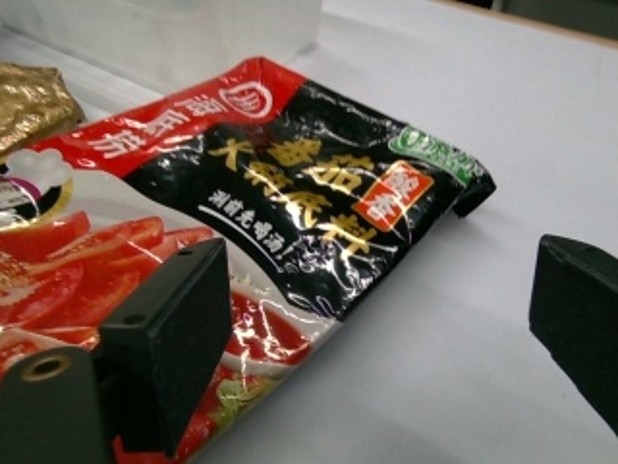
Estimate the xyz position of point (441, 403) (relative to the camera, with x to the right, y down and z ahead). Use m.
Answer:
(0.043, 0.056, 0.133)

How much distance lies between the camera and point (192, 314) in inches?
3.00

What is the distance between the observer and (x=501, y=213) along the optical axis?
0.192 metres

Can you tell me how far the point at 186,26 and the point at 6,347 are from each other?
0.171 meters

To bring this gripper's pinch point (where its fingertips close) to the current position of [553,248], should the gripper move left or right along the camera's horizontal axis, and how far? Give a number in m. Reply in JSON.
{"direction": "right", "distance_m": 0.034}

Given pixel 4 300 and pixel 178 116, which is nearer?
pixel 4 300

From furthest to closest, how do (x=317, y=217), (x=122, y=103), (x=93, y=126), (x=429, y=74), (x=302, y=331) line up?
(x=429, y=74) → (x=122, y=103) → (x=93, y=126) → (x=317, y=217) → (x=302, y=331)

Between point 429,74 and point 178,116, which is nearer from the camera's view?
point 178,116

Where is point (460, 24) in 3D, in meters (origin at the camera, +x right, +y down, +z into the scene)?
(0.130, -0.178, 0.348)

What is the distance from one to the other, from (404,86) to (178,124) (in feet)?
0.523

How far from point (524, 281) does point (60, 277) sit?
0.165 m

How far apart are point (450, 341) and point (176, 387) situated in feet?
0.353

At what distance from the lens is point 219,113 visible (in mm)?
188

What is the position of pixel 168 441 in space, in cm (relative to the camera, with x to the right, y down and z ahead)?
(-2.1, 3.2, 6.6)

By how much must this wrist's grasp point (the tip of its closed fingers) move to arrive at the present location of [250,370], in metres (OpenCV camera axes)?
(-0.034, 0.031, 0.003)

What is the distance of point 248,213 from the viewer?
14.8cm

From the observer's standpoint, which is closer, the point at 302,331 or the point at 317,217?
the point at 302,331

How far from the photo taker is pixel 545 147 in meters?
0.228

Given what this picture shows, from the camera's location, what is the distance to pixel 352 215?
5.85 inches

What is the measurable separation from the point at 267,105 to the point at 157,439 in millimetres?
169

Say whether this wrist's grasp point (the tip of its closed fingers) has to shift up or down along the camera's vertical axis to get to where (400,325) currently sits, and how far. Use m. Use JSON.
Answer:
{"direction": "down", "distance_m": 0.028}

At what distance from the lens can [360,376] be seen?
0.140 metres

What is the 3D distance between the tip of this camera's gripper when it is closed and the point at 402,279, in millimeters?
60

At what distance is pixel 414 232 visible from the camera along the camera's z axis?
5.77 inches

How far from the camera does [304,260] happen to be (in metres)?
0.136

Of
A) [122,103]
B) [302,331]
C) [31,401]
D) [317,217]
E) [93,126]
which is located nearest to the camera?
[31,401]
